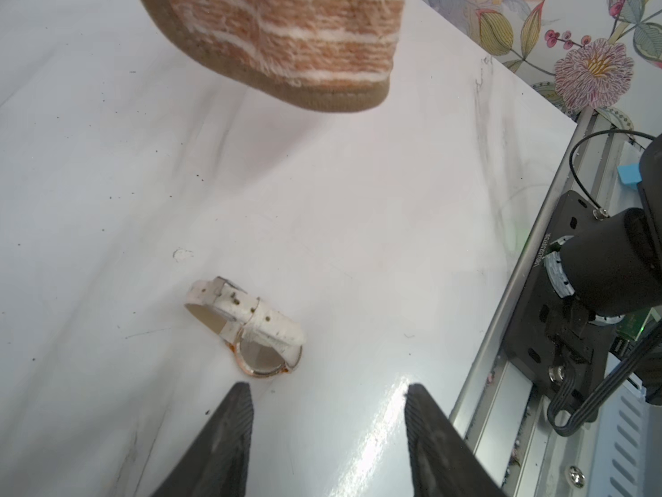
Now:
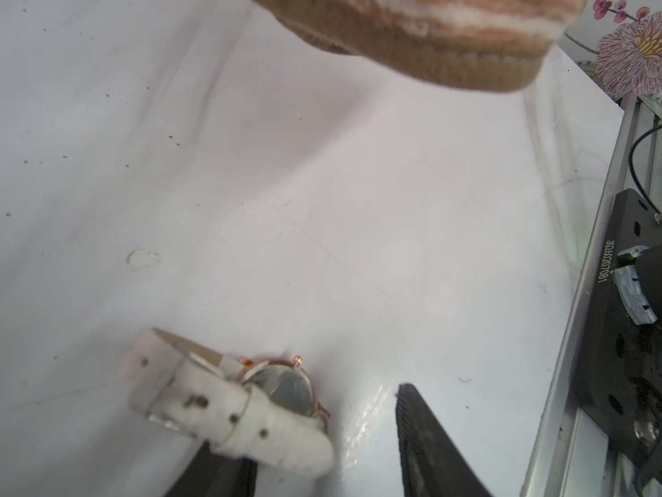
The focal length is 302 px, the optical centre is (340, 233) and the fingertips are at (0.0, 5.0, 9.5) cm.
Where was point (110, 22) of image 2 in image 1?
[155, 101]
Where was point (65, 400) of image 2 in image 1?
[141, 337]
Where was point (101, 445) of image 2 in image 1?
[162, 364]
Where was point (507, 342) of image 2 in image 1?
[447, 310]
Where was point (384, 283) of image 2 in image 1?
[348, 268]
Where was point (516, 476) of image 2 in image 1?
[447, 404]
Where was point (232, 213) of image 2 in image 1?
[239, 224]
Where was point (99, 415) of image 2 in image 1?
[161, 347]
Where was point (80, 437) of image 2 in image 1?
[151, 360]
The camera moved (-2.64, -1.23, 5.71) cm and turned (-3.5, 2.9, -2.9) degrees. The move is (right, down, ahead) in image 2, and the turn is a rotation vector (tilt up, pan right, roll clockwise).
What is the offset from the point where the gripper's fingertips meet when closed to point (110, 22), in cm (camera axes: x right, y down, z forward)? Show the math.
Match in image 1: (155, 101)
Lens distortion: small
Corrected for the turn = (155, 101) rotated by (3.5, -2.9, 2.9) degrees = (135, 63)
Shift in y = 63 - 22 = 41 px
Pixels from centre = 63 - 233 = -170 px
Depth = (focal length * move down - pixels from centre * move ahead) / shift = (302 * (-1.23) - (-170) * 5.71) / 41 = (-371.46 - (-970.7)) / 41 = 599.24 / 41 = 14.6 cm
Right of the camera: about -11.1 cm
Down from the camera: about -9.5 cm
From the fingertips = (right, down, depth) - fingertips = (-11.1, -9.5, 14.6) - (0.0, 5.0, 9.5) = (-11.1, -14.5, 5.1) cm
Between the fingers? no
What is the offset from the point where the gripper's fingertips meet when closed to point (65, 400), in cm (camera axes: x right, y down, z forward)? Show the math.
Match in image 1: (141, 337)
Lens distortion: small
Corrected for the turn = (141, 337) rotated by (3.5, -2.9, 2.9) degrees = (118, 309)
Shift in y = 309 - 400 = -91 px
Pixels from centre = 309 - 233 = 76 px
Depth = (focal length * move down - pixels from centre * move ahead) / shift = (302 * (-1.23) - 76 * 5.71) / (-91) = (-371.46 - 433.96) / (-91) = -805.42 / (-91) = 8.9 cm
Right of the camera: about -8.1 cm
Down from the camera: about 4.6 cm
From the fingertips = (right, down, depth) - fingertips = (-8.1, 4.6, 8.9) - (0.0, 5.0, 9.5) = (-8.1, -0.4, -0.6) cm
Between the fingers? no
